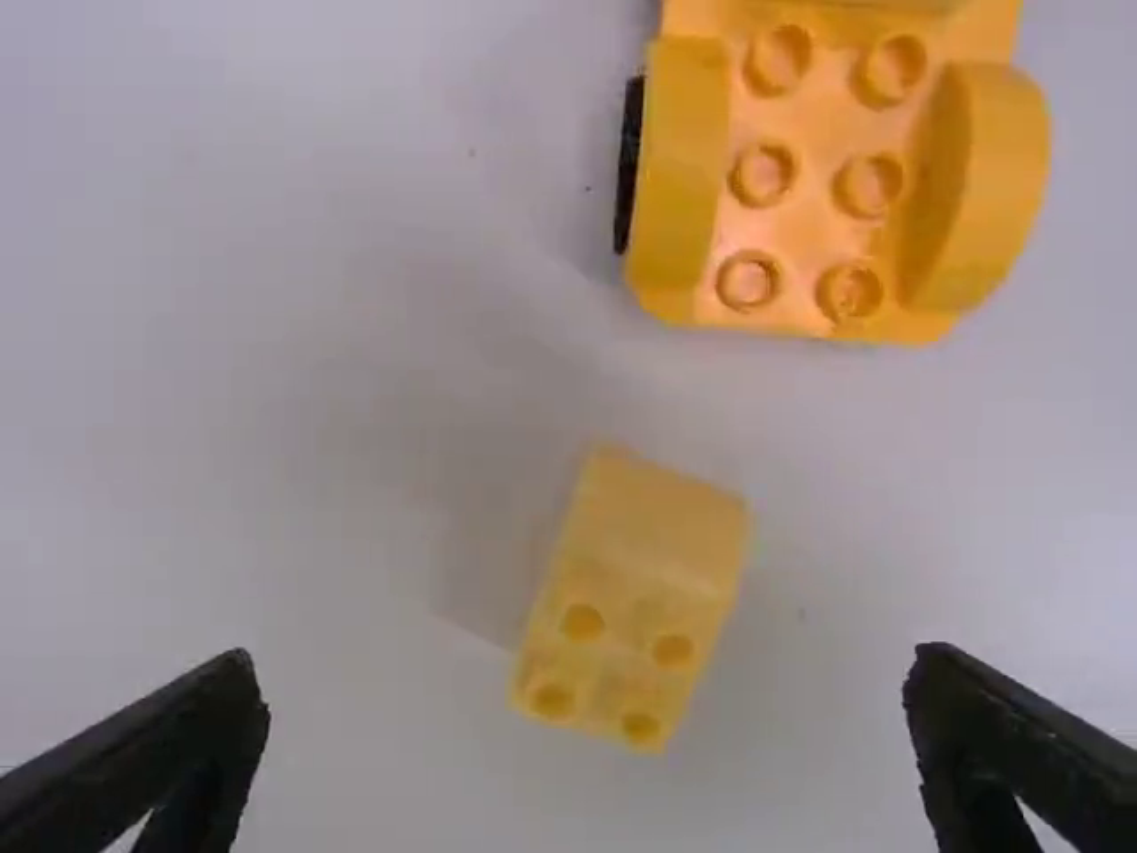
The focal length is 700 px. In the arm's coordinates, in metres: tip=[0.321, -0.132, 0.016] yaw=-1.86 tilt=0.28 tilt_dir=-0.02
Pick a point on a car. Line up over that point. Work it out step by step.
Car: pixel (826, 198)
Going straight down, the gripper lands at: (596, 611)
Offset right in the picture ≈ 0.034 m
Offset up in the picture ≈ 0.067 m
Picture right, in the arm's axes = (cos(yaw), sin(yaw)) = (cos(-1.86), sin(-1.86)) = (-0.285, -0.958)
Picture up, in the arm's axes = (-sin(yaw), cos(yaw)) = (0.958, -0.285)
Move = offset right × picture right + offset up × picture up = 0.034 × (-0.285, -0.958) + 0.067 × (0.958, -0.285) = (0.054, -0.052) m
New position = tip + move = (0.321, -0.132) + (0.054, -0.052) = (0.375, -0.184) m
Length of the move = √(0.054² + (-0.052)²) = 0.075 m
Already lined up (within 0.02 m)? 0.075 ≥ 0.02, so no
